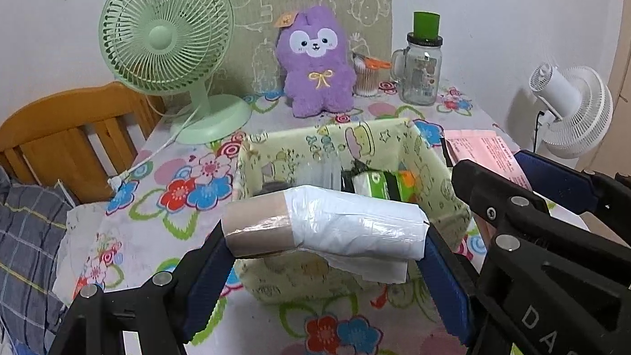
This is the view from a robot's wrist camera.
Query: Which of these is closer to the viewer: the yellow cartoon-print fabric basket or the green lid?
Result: the yellow cartoon-print fabric basket
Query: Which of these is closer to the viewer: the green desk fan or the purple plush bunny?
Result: the green desk fan
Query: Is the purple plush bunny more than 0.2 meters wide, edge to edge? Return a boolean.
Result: false
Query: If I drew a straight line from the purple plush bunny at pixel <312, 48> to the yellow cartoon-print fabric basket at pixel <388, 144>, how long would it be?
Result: 0.266 meters
